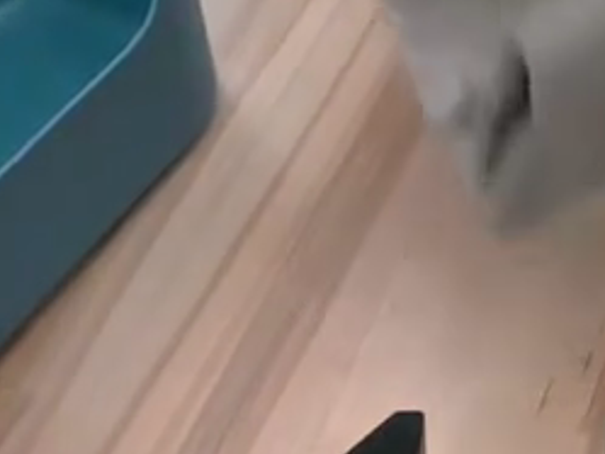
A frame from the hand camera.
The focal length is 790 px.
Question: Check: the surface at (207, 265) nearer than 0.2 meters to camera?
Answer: No

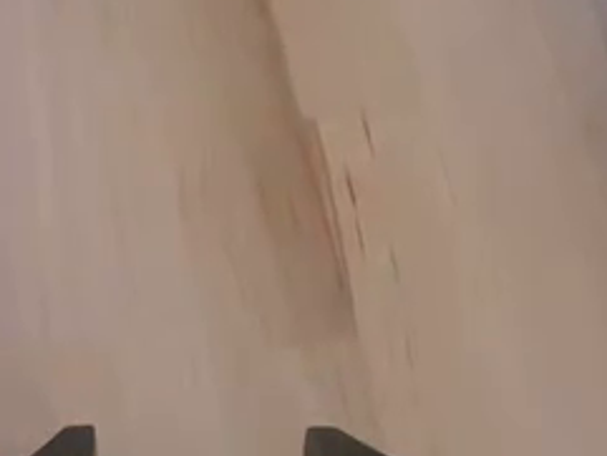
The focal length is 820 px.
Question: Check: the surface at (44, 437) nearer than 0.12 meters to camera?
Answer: No

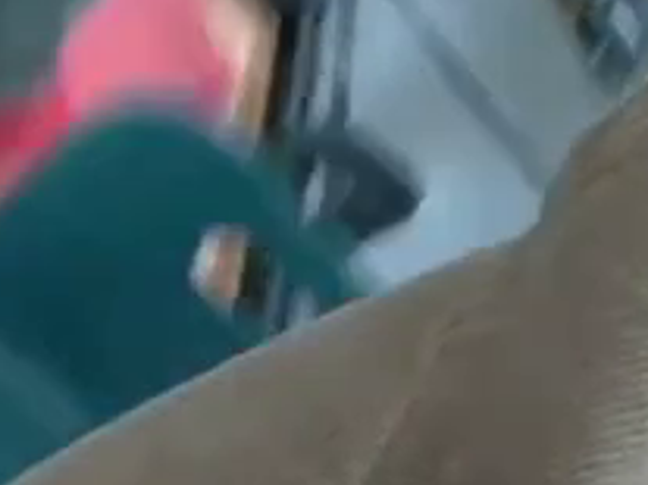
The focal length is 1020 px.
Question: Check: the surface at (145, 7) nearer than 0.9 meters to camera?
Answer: Yes

